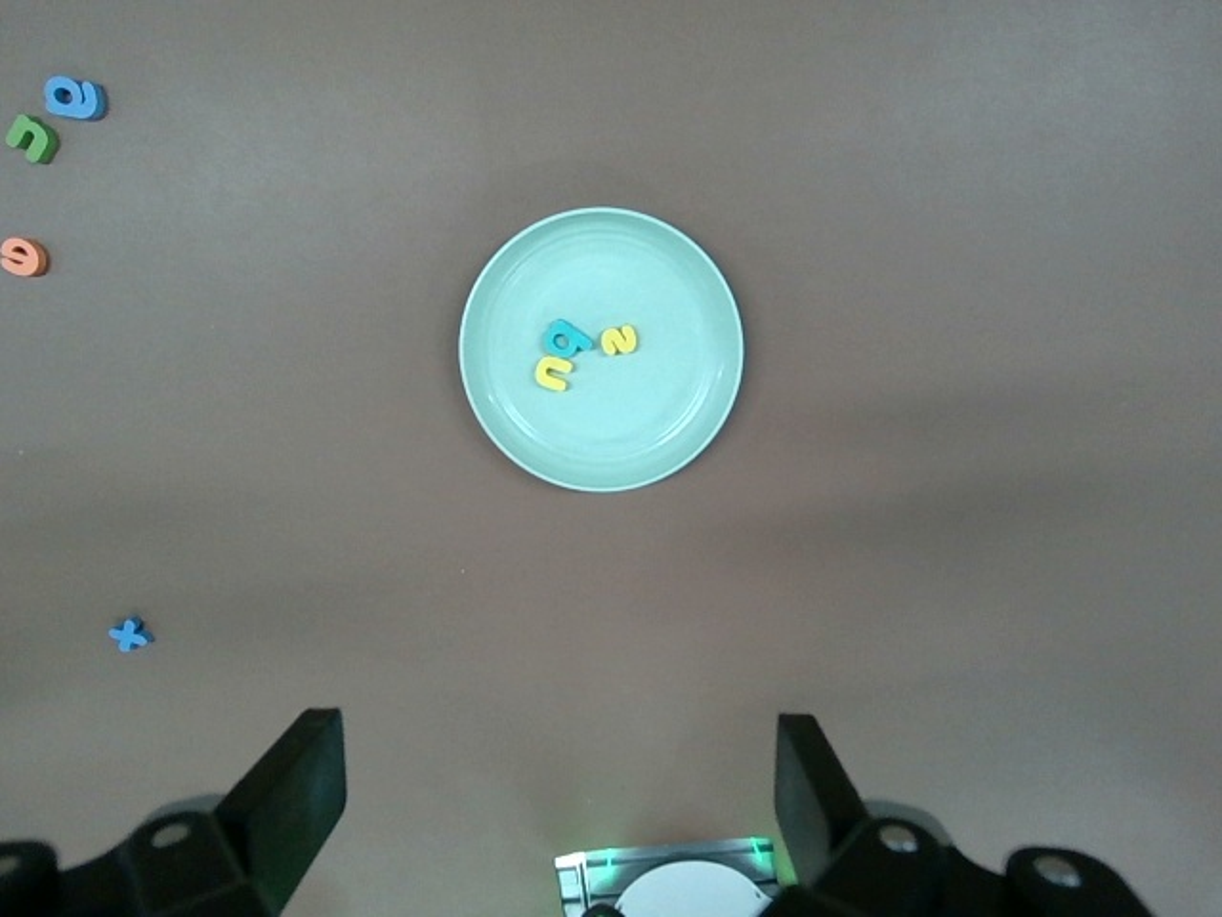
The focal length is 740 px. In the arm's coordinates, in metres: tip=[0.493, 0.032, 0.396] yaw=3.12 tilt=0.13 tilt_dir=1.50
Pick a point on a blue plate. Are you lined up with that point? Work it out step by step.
Blue plate: at (634, 415)
Where the gripper would land: (598, 411)
Gap right in the image ≈ 0.026 m
Gap up in the image ≈ -0.002 m
Image right, in the arm's axes = (cos(yaw), sin(yaw)) = (cos(3.12), sin(3.12)) = (-1.000, 0.022)
Image up, in the arm's axes = (-sin(yaw), cos(yaw)) = (-0.022, -1.000)
Move = gap right × image right + gap up × image up = 0.026 × (-1.000, 0.022) + (-0.002) × (-0.022, -1.000) = (-0.026, 0.003) m
Target = tip + move = (0.493, 0.032) + (-0.026, 0.003) = (0.467, 0.035) m
Distance to move = √((-0.026)² + 0.003²) = 0.026 m
Lined up (within 0.02 m)? 0.026 ≥ 0.02, so no
